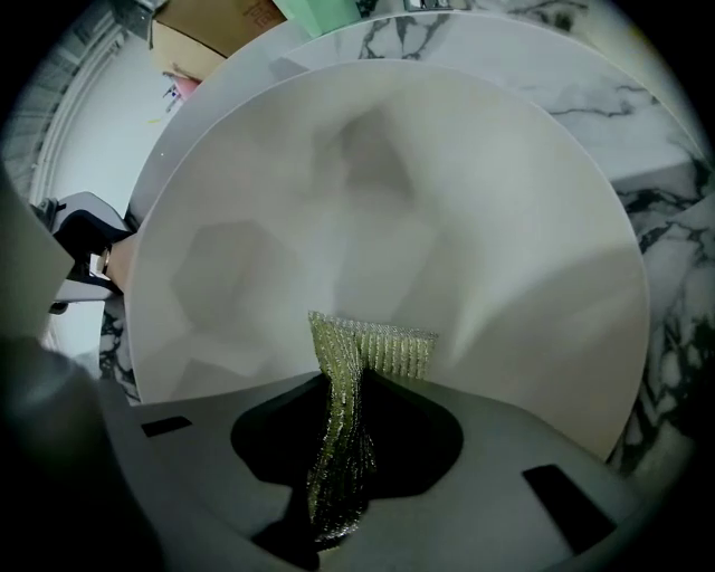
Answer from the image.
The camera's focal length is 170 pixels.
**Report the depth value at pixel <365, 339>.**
~109 mm

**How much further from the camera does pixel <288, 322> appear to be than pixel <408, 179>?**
~24 mm

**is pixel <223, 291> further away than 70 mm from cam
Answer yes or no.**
yes

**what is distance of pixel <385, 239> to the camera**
~133 mm

